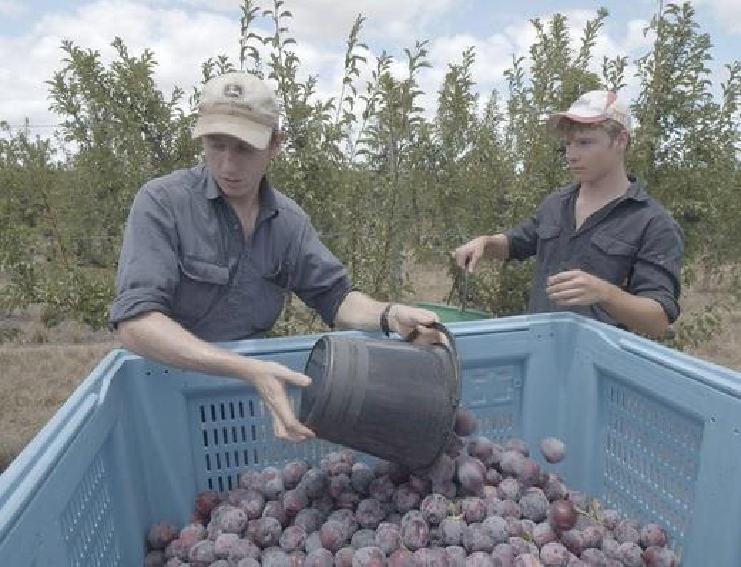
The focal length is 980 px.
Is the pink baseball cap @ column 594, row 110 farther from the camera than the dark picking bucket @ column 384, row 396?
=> Yep
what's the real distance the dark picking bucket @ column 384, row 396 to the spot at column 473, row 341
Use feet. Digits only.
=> 1.2
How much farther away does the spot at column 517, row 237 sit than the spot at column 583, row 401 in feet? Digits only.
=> 2.4
